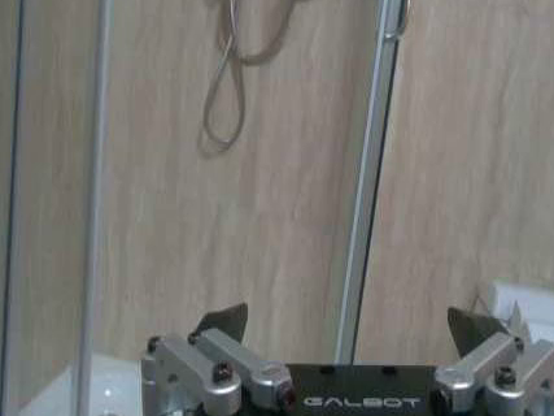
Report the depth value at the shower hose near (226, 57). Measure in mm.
1296 millimetres.

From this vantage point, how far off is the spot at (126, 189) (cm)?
138.7 centimetres.

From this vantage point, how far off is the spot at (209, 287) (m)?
1.387 metres.

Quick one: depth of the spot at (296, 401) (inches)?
5.6 inches.

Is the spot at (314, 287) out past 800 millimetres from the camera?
Yes.

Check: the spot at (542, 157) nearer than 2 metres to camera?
Yes.

